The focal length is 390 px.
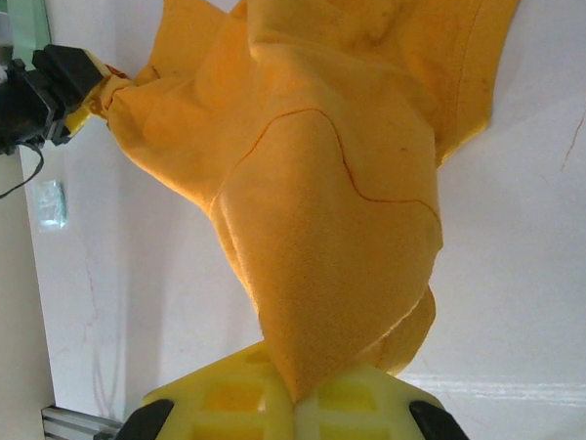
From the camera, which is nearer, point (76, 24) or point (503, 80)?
point (503, 80)

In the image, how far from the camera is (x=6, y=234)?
2.309 ft

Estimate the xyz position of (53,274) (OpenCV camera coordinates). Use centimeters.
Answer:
(-40.6, 9.2, 63.7)

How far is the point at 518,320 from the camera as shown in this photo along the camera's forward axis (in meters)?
0.237

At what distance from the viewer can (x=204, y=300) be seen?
409 mm

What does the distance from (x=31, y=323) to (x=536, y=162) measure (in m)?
0.833

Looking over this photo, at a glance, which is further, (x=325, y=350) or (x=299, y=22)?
(x=299, y=22)

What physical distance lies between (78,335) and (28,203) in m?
0.264

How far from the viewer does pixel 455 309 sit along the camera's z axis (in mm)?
258

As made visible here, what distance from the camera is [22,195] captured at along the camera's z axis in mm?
736

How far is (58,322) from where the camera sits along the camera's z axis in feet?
2.093

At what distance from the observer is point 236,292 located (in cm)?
37.9

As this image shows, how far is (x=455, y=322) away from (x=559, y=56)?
0.562ft

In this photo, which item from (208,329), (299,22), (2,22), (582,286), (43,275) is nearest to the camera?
(582,286)

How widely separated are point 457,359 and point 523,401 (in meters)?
0.043

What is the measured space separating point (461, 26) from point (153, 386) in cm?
49.3

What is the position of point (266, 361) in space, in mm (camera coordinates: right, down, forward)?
(-6, 29, 79)

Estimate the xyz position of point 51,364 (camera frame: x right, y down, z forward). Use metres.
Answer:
(-0.427, 0.254, 0.664)

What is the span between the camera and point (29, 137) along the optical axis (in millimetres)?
389

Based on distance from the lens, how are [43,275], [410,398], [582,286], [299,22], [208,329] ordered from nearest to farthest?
1. [410,398]
2. [582,286]
3. [299,22]
4. [208,329]
5. [43,275]

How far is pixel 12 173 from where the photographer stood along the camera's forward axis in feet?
2.383

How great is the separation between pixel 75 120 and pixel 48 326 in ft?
1.352

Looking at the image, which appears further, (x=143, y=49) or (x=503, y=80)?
(x=143, y=49)
